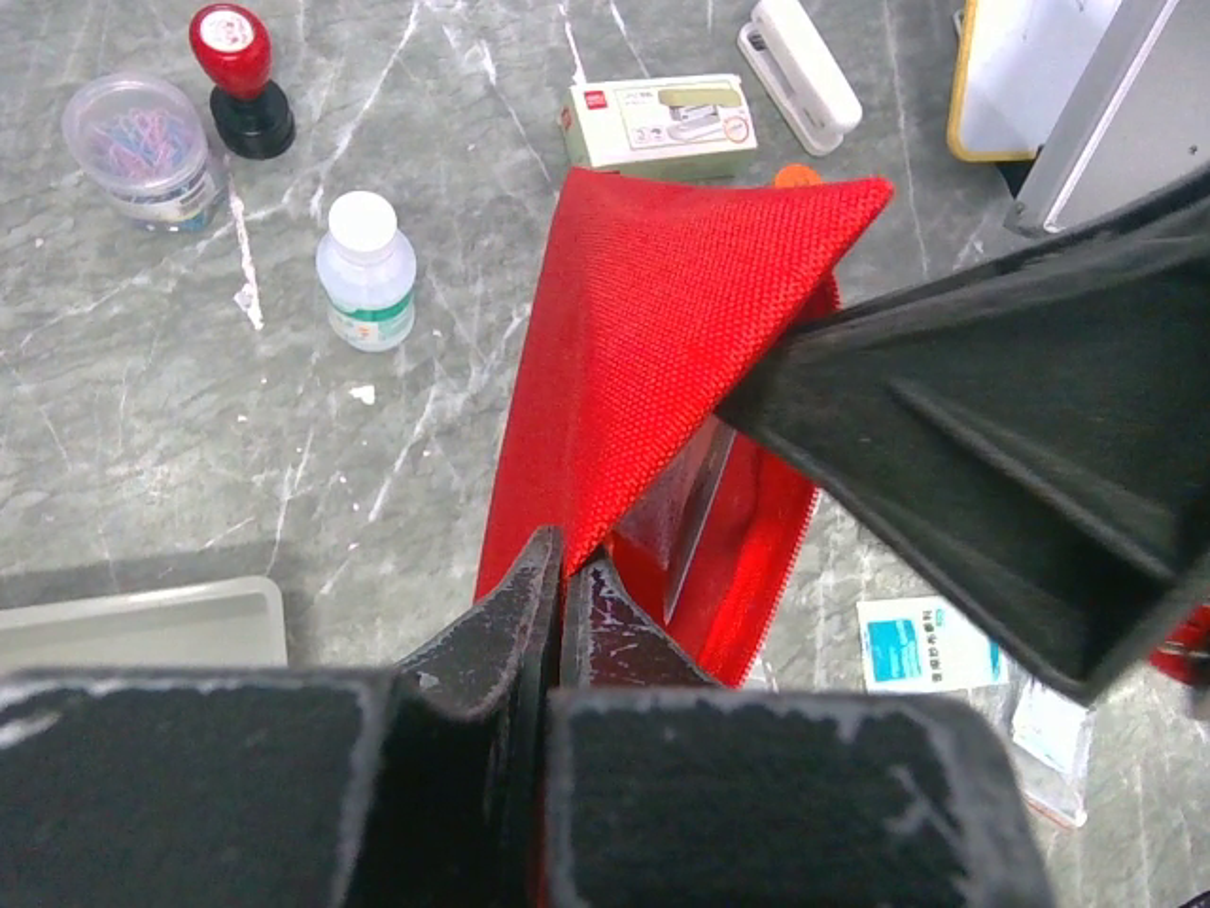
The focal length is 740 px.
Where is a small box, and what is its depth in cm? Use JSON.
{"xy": [645, 127], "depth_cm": 44.1}
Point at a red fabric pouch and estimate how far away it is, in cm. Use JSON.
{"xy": [670, 282], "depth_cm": 14.0}
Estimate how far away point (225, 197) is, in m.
0.41
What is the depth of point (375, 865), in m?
0.04
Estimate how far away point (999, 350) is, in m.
0.11
